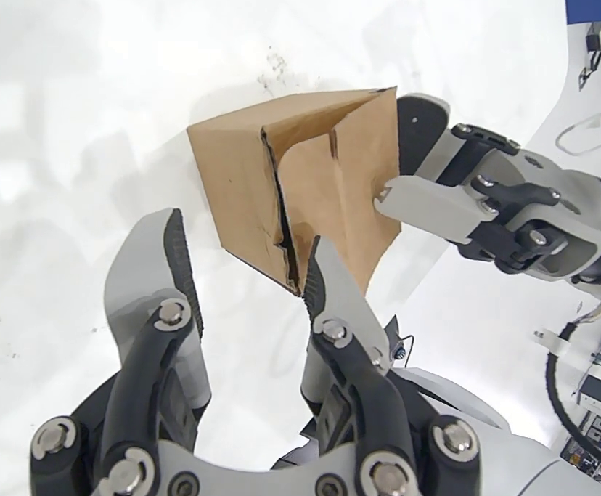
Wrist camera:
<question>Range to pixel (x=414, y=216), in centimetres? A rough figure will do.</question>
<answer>approx. 17 cm</answer>
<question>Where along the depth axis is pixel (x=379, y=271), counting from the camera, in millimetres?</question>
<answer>approx. 351 mm</answer>
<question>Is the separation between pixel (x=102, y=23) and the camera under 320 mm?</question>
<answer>yes</answer>
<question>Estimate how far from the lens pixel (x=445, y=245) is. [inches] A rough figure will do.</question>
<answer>approx. 16 in</answer>
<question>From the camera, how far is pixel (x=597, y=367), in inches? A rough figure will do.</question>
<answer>approx. 214 in</answer>
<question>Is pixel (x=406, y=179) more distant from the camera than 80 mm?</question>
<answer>yes</answer>
